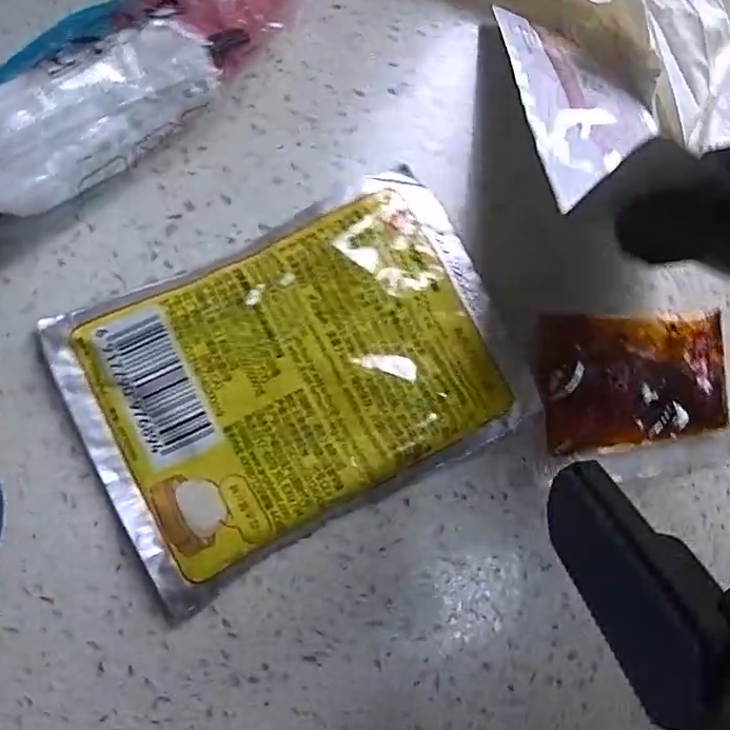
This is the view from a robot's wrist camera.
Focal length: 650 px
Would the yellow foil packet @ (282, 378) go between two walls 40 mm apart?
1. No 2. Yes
1
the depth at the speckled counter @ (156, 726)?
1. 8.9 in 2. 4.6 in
2
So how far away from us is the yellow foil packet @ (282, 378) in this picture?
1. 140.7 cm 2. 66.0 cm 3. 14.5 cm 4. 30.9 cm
3
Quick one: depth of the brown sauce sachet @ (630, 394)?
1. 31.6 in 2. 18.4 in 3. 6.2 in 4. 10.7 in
3
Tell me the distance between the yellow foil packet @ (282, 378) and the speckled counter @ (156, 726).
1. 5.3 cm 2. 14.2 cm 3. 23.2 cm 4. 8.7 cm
4
